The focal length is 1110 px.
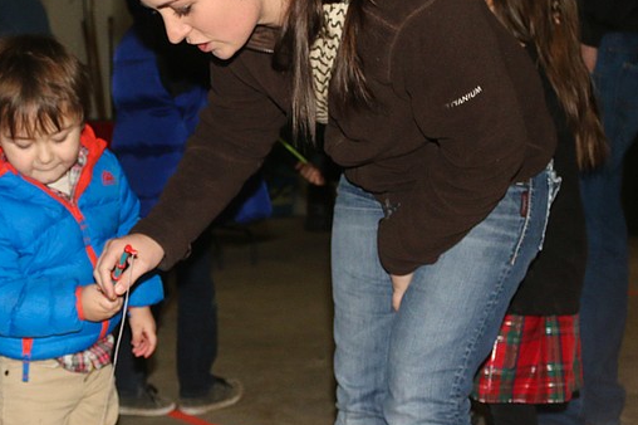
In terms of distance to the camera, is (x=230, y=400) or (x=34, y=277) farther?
(x=230, y=400)

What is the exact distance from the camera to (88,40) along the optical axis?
935 cm

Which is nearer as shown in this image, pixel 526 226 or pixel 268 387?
pixel 526 226

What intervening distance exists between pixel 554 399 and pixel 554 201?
0.40m

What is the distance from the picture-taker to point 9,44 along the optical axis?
6.58 ft

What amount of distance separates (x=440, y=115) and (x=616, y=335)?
164 centimetres

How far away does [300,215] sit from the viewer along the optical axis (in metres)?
7.93

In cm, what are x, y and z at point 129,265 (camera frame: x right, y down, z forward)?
(-32, 9, 184)

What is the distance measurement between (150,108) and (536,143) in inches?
60.0

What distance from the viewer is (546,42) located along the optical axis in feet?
7.65

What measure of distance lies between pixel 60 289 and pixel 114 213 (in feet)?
0.85

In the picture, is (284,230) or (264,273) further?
(284,230)

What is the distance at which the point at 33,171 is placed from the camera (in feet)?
6.44

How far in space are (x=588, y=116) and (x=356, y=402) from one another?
32.3 inches

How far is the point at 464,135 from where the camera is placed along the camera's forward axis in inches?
64.0

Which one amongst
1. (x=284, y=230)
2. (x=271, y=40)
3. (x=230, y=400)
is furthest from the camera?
(x=284, y=230)

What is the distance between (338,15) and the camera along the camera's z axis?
5.24 feet

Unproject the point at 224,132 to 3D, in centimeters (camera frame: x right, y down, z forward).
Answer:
(-17, -14, 197)

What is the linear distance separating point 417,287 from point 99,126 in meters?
3.89

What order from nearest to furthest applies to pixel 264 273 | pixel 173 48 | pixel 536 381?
pixel 536 381
pixel 173 48
pixel 264 273

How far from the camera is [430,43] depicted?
157 centimetres

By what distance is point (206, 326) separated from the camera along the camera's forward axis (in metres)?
3.40

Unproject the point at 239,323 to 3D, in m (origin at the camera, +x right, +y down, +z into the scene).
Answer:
(-0.33, 0.46, 4.62)
